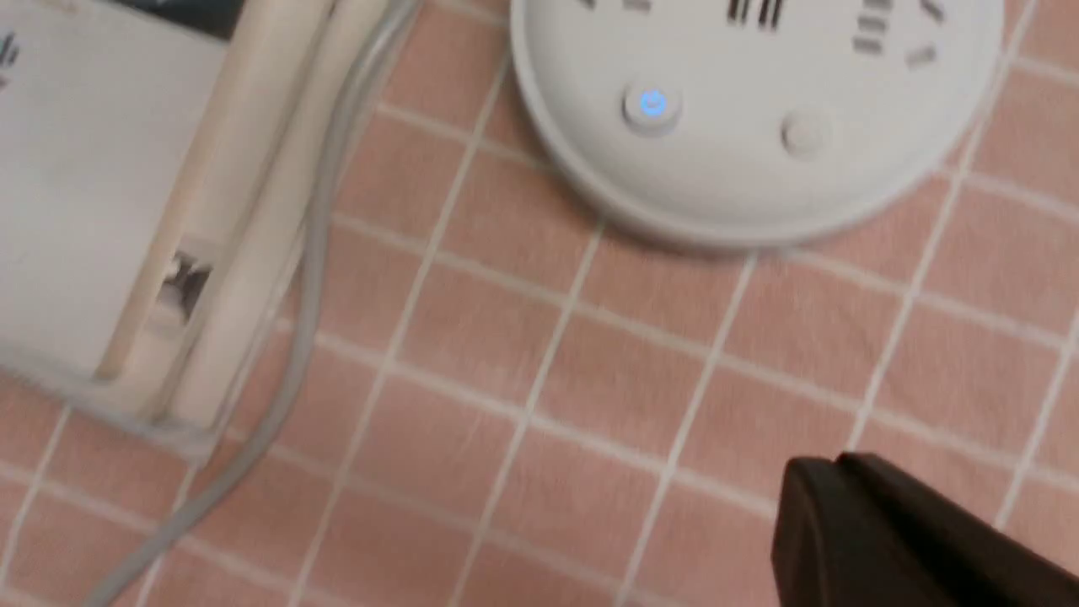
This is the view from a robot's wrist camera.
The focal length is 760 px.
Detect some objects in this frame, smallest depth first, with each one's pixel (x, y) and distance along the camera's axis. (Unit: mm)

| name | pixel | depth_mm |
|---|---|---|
| white round kitchen scale | [697, 123] | 210 |
| white plastic device | [157, 175] | 215 |
| gray cable | [358, 82] | 239 |

